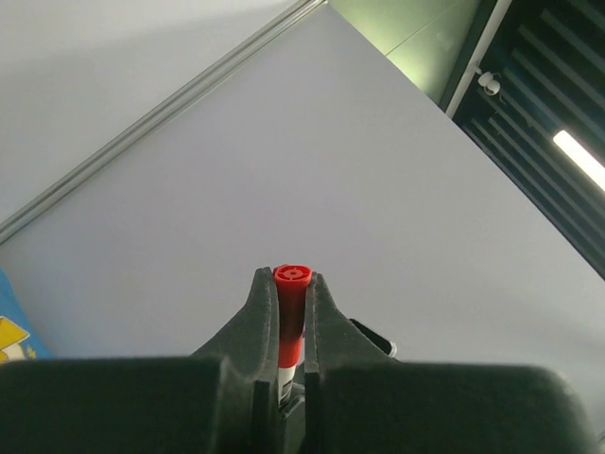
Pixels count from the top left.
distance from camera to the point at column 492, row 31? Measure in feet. 6.8
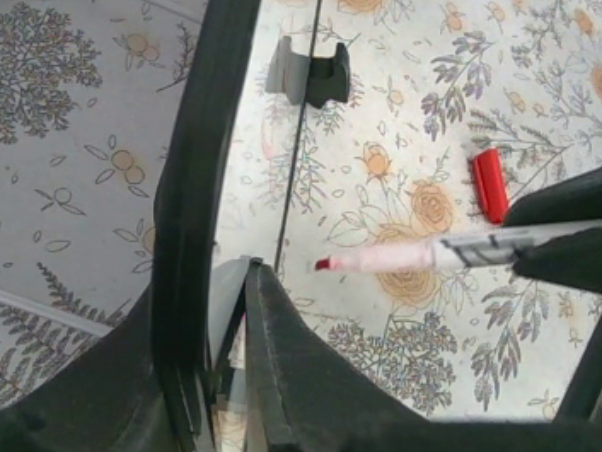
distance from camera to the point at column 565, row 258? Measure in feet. 0.7
